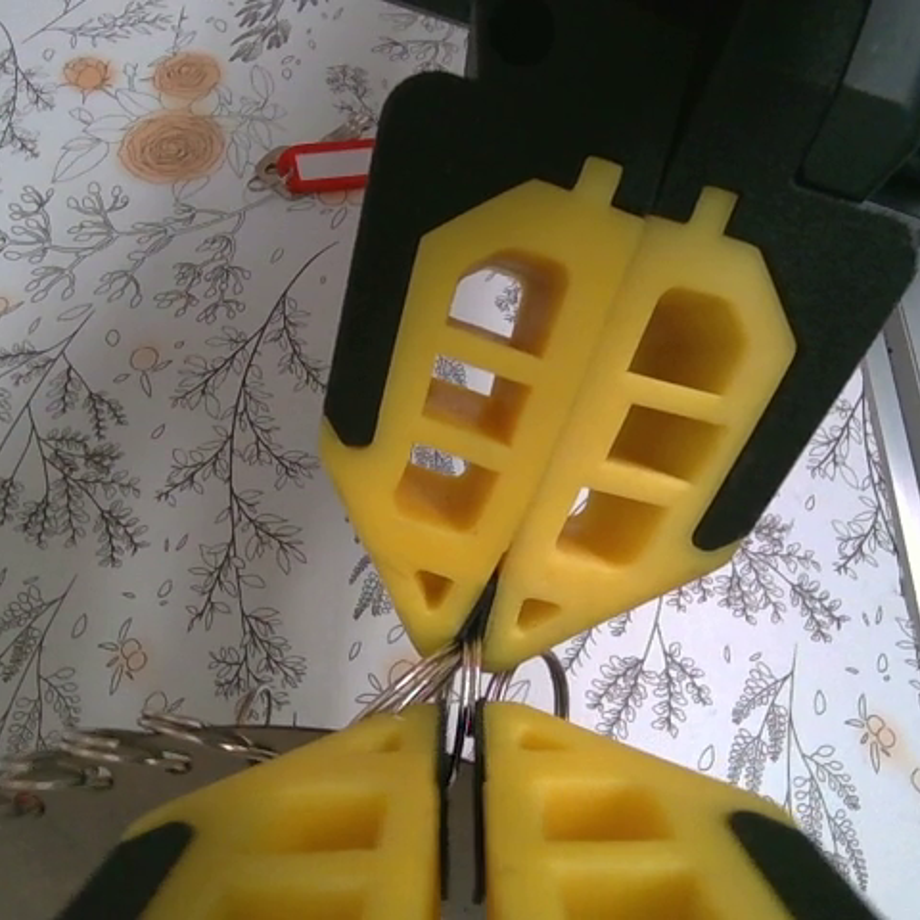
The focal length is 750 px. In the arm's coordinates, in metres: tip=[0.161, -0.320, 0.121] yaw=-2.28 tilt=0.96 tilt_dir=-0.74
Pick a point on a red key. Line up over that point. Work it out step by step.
Red key: at (317, 171)
Going straight down, the gripper lands at: (440, 803)
Offset right in the picture ≈ -0.045 m
Offset up in the picture ≈ 0.211 m
Picture right, in the arm's axes = (cos(yaw), sin(yaw)) = (cos(-2.28), sin(-2.28)) = (-0.651, -0.759)
Picture up, in the arm's axes = (-sin(yaw), cos(yaw)) = (0.759, -0.651)
Move = offset right × picture right + offset up × picture up = -0.045 × (-0.651, -0.759) + 0.211 × (0.759, -0.651) = (0.189, -0.103) m
Goal = tip + move = (0.161, -0.320) + (0.189, -0.103) = (0.350, -0.423) m
Distance to move = √(0.189² + (-0.103)²) = 0.215 m
Lined up before moving (within 0.02 m)? 0.215 ≥ 0.02, so no
